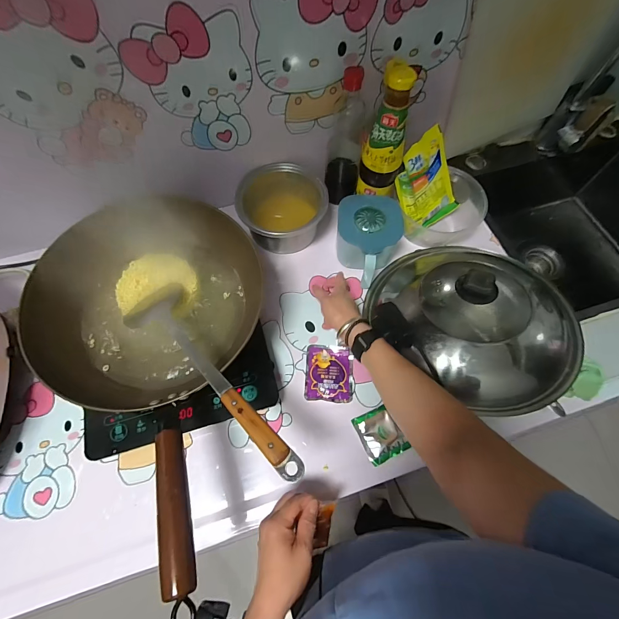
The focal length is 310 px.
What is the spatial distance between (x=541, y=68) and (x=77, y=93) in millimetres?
783

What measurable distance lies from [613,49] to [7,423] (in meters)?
1.156

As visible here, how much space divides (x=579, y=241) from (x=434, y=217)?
1.792ft

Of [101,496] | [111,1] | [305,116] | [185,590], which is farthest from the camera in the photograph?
[101,496]

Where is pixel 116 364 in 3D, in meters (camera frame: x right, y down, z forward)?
(-0.282, 0.080, 0.459)

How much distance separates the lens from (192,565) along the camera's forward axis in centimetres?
30.5

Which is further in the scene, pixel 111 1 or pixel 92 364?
pixel 92 364

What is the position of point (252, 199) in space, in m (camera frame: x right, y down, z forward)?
(-0.101, -0.196, 0.564)

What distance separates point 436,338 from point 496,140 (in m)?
0.586

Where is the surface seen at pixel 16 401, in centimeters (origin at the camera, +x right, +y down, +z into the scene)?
(-44.2, 13.9, 47.6)

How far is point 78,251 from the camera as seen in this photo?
46.5 cm

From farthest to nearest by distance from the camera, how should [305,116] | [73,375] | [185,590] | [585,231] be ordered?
1. [585,231]
2. [305,116]
3. [73,375]
4. [185,590]

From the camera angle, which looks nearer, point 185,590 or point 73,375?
point 185,590

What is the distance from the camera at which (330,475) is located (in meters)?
0.462

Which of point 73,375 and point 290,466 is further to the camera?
point 73,375

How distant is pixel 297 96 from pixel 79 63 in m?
0.291

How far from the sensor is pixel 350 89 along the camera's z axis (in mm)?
476

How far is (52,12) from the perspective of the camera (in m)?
0.345

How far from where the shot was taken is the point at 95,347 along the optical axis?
0.465 m

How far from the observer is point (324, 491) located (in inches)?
17.79

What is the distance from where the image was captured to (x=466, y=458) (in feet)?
0.981

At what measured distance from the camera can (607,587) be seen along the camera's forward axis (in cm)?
15.6

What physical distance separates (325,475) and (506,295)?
41.4 centimetres
